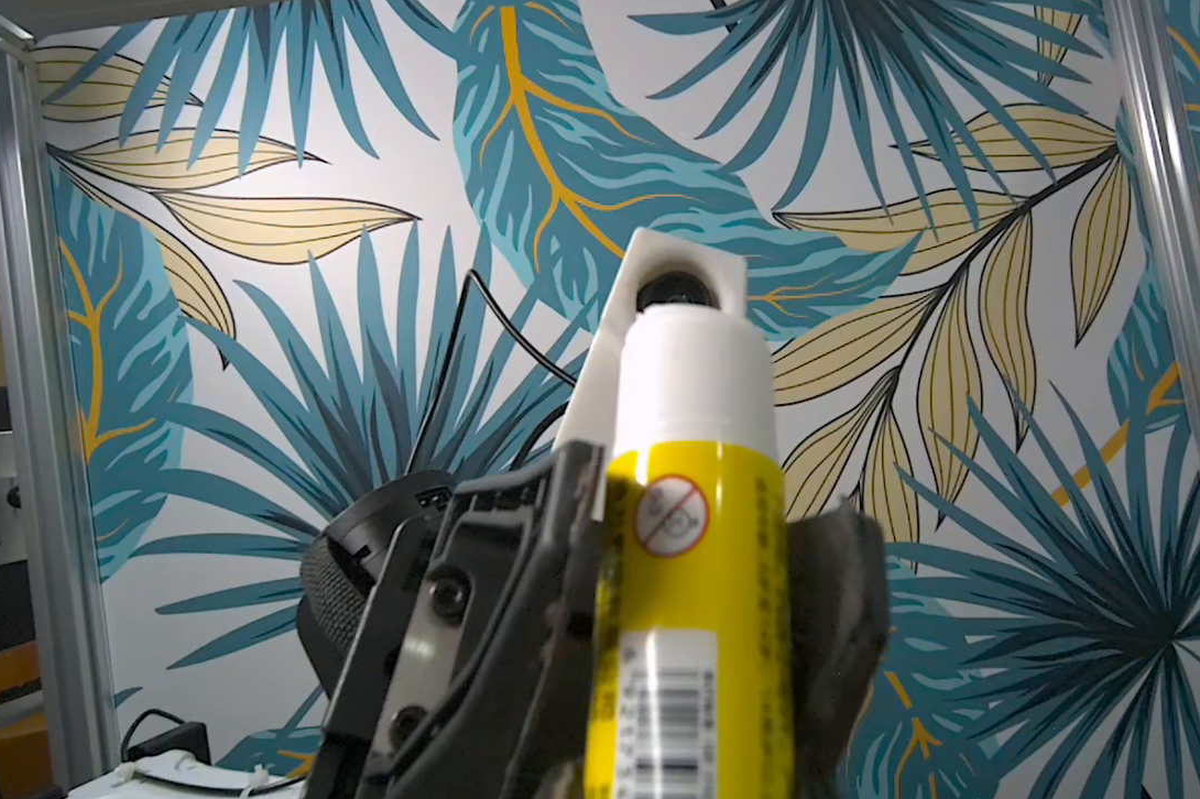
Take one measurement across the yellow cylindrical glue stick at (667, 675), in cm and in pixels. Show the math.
Real size ≈ 2.2 cm
Opposite edges: (596, 675), (789, 675)
Apparent size = 789 - 596 = 193 px
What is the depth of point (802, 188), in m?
0.677
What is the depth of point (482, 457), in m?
0.642
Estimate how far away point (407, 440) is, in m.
0.637
